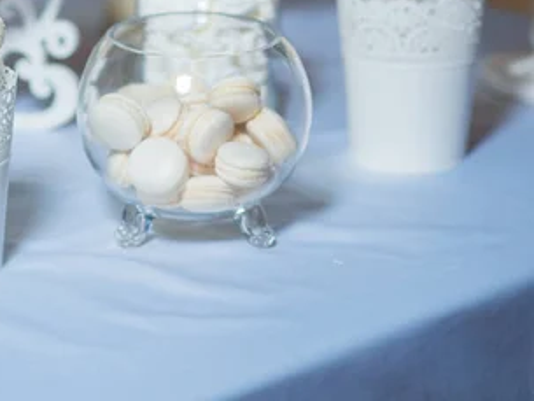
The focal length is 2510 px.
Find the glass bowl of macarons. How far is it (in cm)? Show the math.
Position in the image: (193, 119)
Edges: (77, 116), (309, 123)
Apparent size = √((309 - 77)² + (123 - 116)²) = 232 px
Physical size ≈ 15.7 cm
Depth = focal length · physical size / apparent size = 2510 · 15.7 / 232 = 169.9 cm
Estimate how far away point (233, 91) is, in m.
1.69
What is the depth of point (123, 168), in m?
1.70
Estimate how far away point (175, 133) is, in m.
1.69
